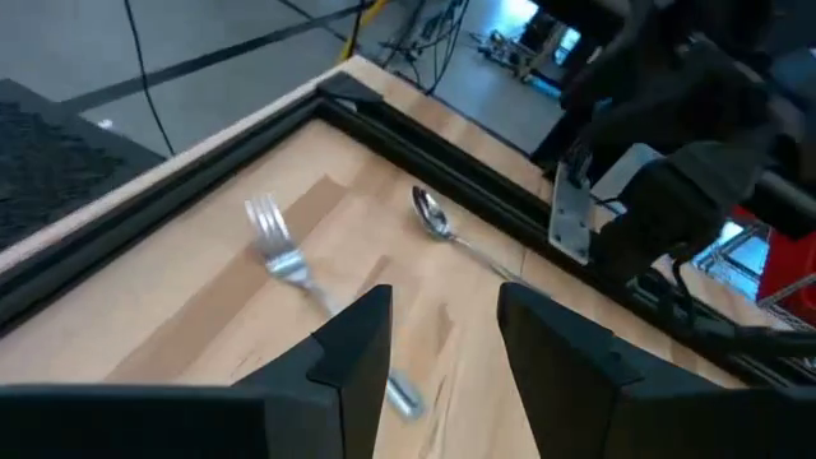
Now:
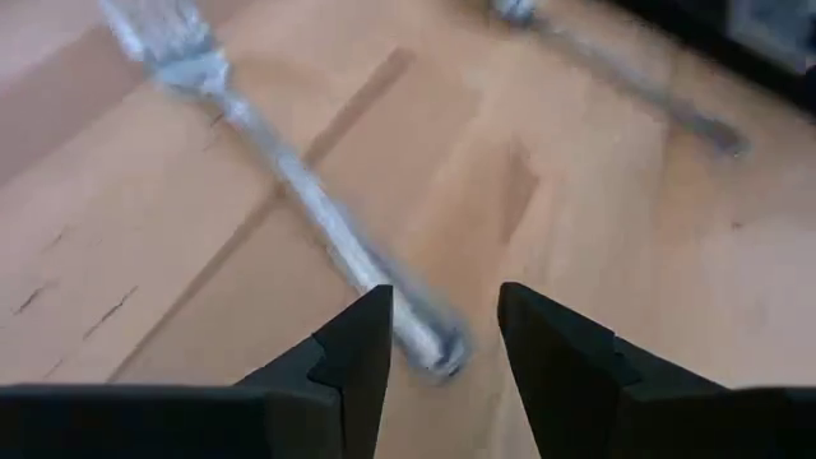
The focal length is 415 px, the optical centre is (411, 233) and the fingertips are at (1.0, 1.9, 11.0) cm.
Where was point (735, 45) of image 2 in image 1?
[552, 249]
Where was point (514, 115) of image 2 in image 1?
[440, 289]
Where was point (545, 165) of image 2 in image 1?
[456, 315]
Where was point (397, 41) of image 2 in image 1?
[382, 250]
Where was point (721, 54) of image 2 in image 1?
[546, 253]
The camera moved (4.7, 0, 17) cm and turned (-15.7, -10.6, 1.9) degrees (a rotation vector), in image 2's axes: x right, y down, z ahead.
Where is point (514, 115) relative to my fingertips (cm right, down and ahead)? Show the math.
Match in image 1: (440, 289)
Lens distortion: small
Without the rotation = (440, 289) rotated by (15.7, 10.6, -1.9) degrees = (520, 172)
Parallax in y = 172 - 115 = 57 px
Pixels from centre = 172 - 233 = -61 px
Depth = (focal length * move down - pixels from centre * move ahead) / parallax = (415 * 0 - (-61) * 17) / 57 = (0 - (-1037)) / 57 = 1037 / 57 = 18.2 cm
Right of the camera = (x - centre x) * depth / focal length = (514 - 411) * 18.2 / 415 = 4.5 cm
Down from the camera = (y - centre y) * depth / focal length = (115 - 233) * 18.2 / 415 = -5.2 cm
Offset = (right, down, depth) - fingertips = (4.5, -5.2, 18.2) - (1.0, 1.9, 11.0) = (3.5, -7.1, 7.2) cm
Would the fingertips close on that exact spot? no
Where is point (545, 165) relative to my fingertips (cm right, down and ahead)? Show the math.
Match in image 1: (456, 315)
Lens distortion: small
Without the rotation = (456, 315) rotated by (15.7, 10.6, -1.9) degrees = (536, 198)
Parallax in y = 198 - 165 = 33 px
Pixels from centre = 198 - 233 = -35 px
Depth = (focal length * move down - pixels from centre * move ahead) / parallax = (415 * 0 - (-35) * 17) / 33 = (0 - (-595)) / 33 = 595 / 33 = 18.0 cm
Right of the camera = (x - centre x) * depth / focal length = (545 - 411) * 18.0 / 415 = 5.8 cm
Down from the camera = (y - centre y) * depth / focal length = (165 - 233) * 18.0 / 415 = -2.9 cm
Offset = (right, down, depth) - fingertips = (5.8, -2.9, 18.0) - (1.0, 1.9, 11.0) = (4.8, -4.8, 7.0) cm
Would the fingertips close on that exact spot? no
